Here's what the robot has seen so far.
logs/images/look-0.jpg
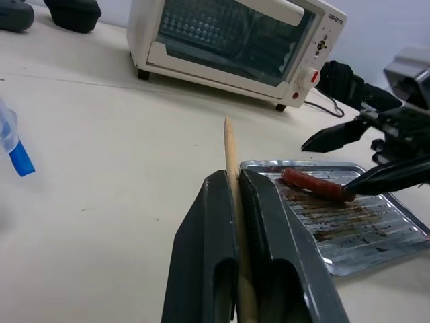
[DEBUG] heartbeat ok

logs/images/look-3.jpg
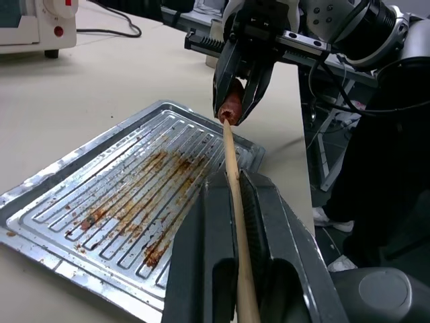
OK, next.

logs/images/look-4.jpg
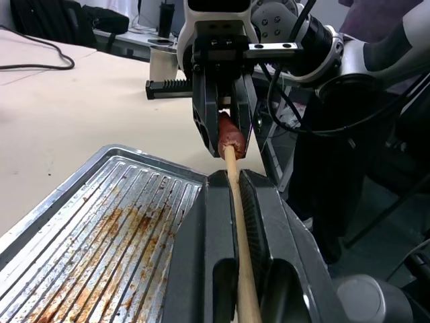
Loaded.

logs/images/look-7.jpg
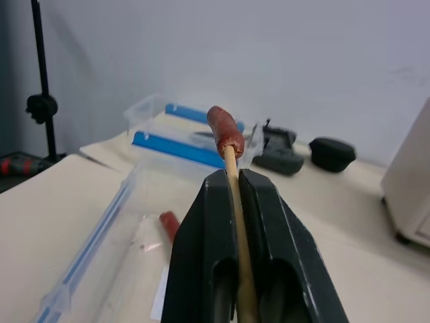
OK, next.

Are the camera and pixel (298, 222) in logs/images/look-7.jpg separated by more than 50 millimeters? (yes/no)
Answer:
yes
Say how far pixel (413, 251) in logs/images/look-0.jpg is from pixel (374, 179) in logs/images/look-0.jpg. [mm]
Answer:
I get 102 millimeters.
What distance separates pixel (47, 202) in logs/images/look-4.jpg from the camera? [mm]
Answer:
Approximately 204 millimeters.
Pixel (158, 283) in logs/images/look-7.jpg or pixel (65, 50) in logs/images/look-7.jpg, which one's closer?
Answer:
Should be pixel (158, 283) in logs/images/look-7.jpg.
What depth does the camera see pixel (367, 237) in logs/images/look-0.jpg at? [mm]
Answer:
About 257 millimeters.
